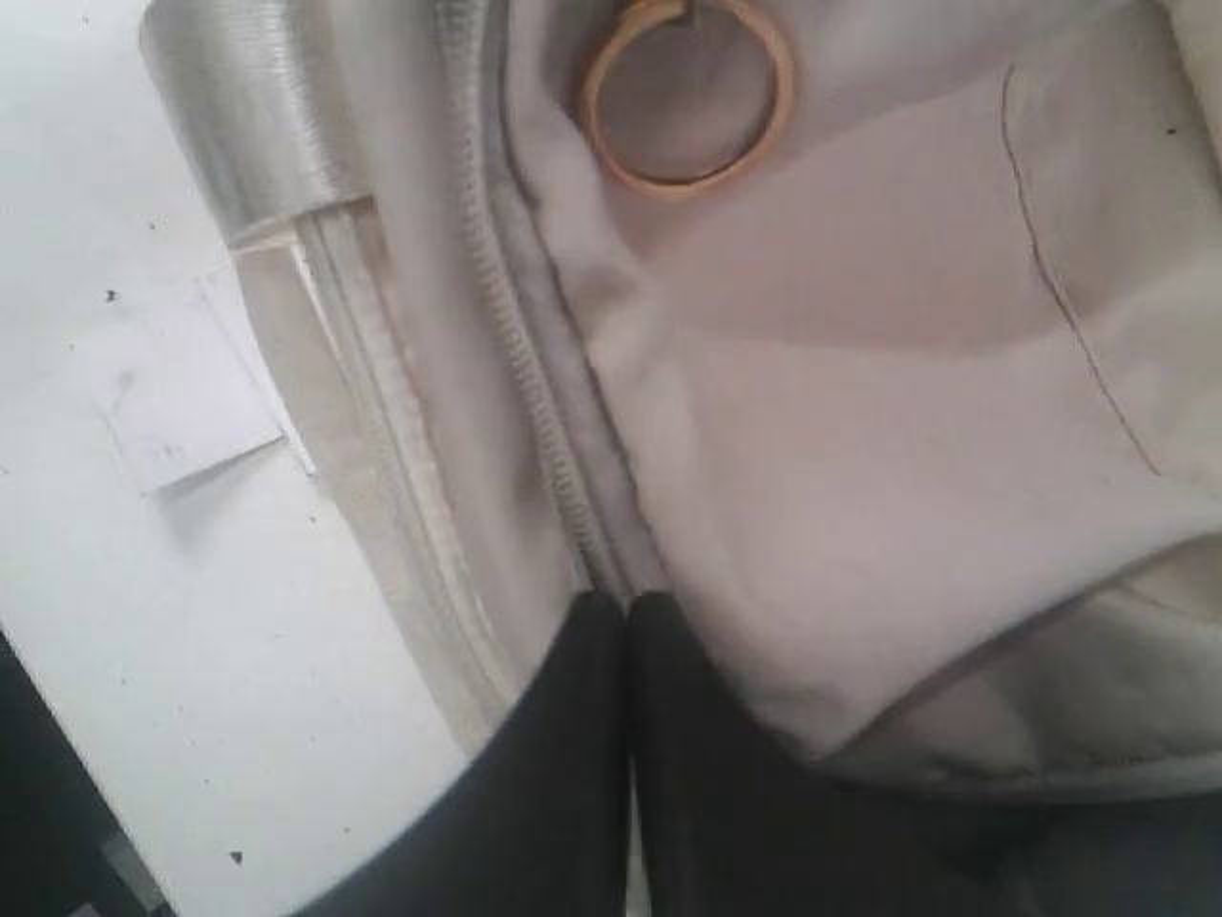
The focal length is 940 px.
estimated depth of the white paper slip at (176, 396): 29 centimetres
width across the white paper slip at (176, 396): 4 centimetres
